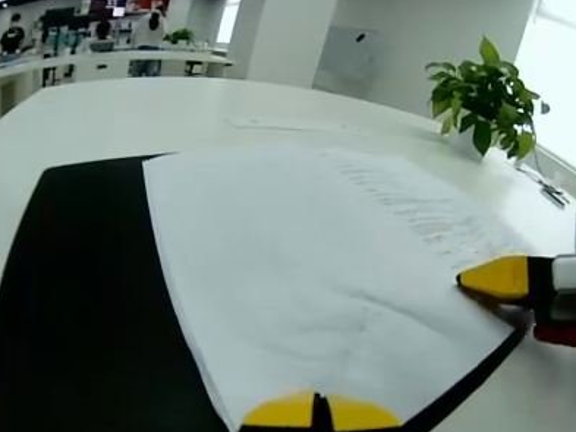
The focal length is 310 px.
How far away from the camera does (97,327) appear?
0.12 metres

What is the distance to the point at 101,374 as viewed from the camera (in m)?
0.10

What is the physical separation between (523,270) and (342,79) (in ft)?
11.76

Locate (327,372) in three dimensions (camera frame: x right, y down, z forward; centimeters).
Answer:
(1.7, 6.9, 12.4)

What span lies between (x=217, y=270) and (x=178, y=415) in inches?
3.46

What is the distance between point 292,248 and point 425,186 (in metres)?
0.25

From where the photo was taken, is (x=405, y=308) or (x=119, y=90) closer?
(x=405, y=308)

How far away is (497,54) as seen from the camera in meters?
0.72

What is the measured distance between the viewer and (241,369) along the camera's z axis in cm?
11.9

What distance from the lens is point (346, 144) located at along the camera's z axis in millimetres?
493

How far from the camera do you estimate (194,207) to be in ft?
0.75

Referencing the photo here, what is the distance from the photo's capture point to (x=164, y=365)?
0.12 metres

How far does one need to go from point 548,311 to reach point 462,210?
207 millimetres

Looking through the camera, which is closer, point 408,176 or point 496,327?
point 496,327

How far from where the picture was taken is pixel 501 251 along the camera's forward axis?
0.848ft

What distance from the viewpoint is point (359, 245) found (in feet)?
0.71

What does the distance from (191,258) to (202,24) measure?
25.911 ft

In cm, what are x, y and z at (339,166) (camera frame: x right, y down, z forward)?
(5.8, -5.8, 35.1)

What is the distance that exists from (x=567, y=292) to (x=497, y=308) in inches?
2.38

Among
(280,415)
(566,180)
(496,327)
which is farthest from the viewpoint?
(566,180)

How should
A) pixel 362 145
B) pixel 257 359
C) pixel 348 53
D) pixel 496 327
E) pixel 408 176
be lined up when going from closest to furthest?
pixel 257 359
pixel 496 327
pixel 408 176
pixel 362 145
pixel 348 53

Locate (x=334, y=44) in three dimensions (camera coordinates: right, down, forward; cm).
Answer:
(50.4, -206.8, 326.2)

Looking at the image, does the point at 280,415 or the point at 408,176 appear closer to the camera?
the point at 280,415
